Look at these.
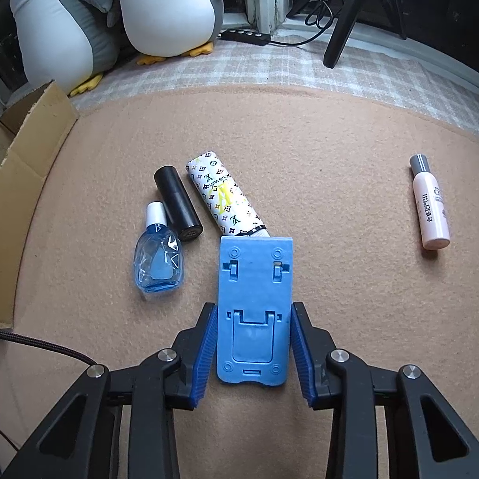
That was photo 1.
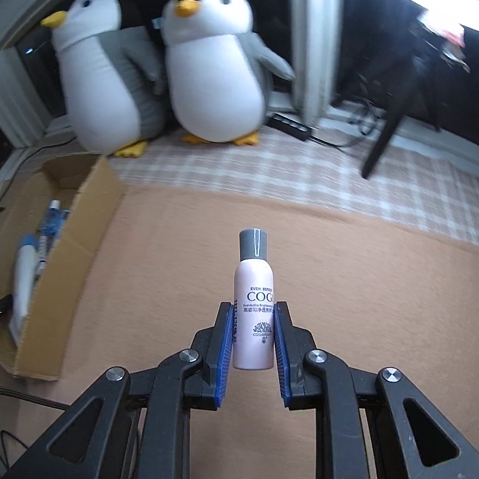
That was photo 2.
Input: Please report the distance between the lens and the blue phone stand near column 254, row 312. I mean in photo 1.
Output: 0.116 metres
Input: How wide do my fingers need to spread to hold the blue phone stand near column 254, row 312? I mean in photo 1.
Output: 0.036 metres
